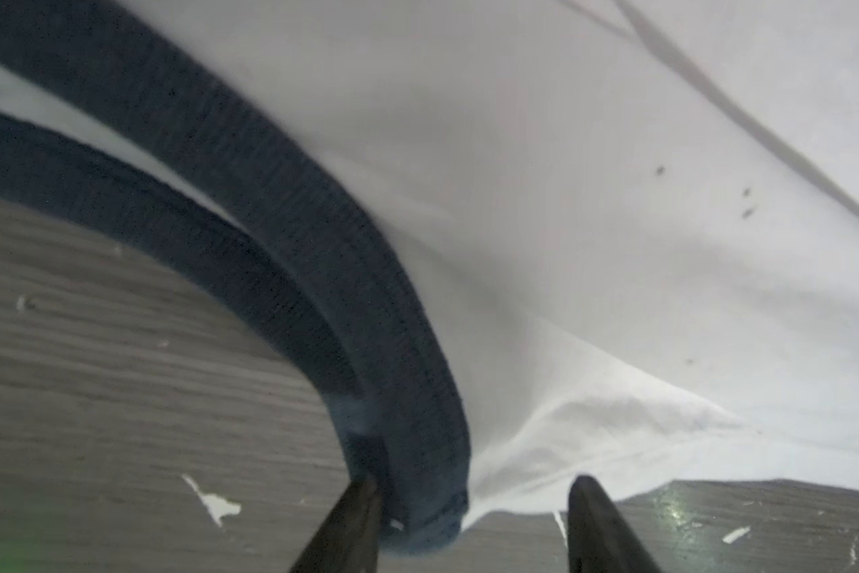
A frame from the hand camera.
How far forward until the jaws are level with the navy-trimmed strap at (160, 107), in metres?
Answer: 0.022 metres
Side of the navy-trimmed strap at (160, 107) with respect to the end effector: left or right?
Answer: Left
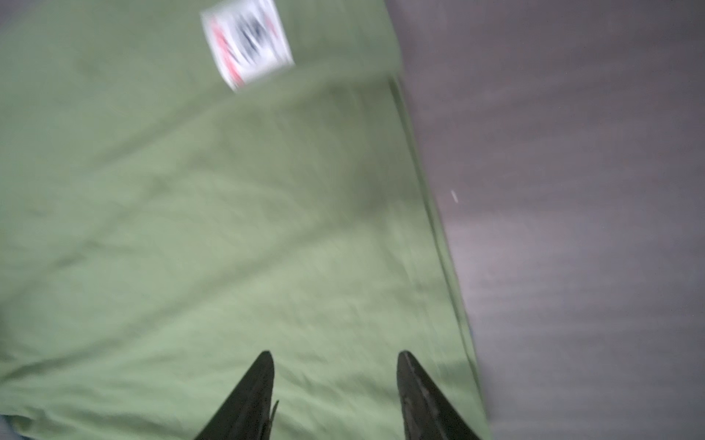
How far forward until the jaws are level with the small white label, in metres?
Answer: 0.106 metres
Side of the small white label with respect to the end effector: left or right?
Answer: Left
